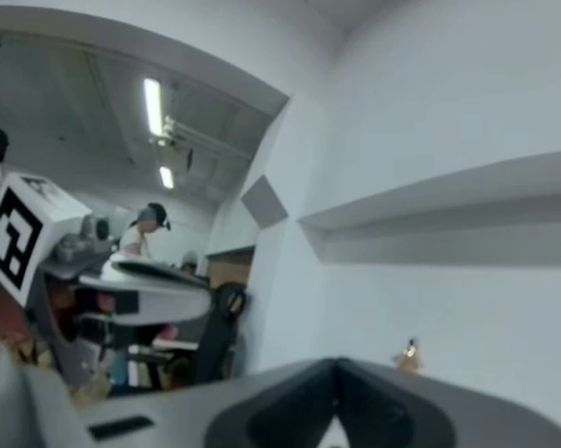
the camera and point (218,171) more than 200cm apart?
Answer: yes
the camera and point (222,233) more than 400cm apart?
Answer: no
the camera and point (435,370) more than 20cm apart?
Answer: yes
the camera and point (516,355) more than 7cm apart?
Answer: yes
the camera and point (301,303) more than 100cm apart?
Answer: no
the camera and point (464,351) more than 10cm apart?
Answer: yes
